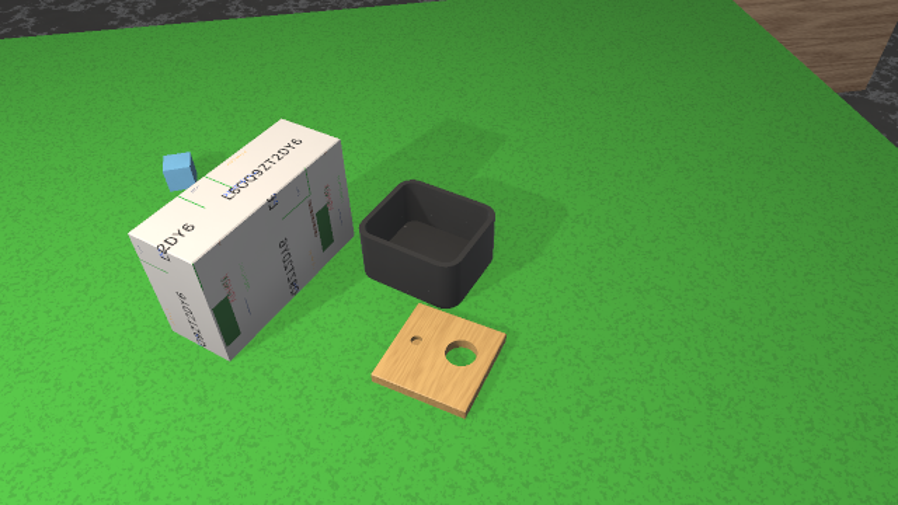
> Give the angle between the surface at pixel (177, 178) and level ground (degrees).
90
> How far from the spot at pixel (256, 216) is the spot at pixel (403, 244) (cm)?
13.8
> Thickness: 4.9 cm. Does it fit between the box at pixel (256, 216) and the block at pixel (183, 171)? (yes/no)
yes
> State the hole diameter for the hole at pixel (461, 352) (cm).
2.2
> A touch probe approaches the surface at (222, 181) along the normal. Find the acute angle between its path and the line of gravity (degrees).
0
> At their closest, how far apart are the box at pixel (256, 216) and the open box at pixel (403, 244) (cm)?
2.6
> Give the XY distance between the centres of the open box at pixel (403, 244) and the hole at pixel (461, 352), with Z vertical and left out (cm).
9.8
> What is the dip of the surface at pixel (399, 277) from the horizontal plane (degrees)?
90
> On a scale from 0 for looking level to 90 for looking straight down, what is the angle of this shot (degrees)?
44
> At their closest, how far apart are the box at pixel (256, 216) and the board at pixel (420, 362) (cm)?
8.8
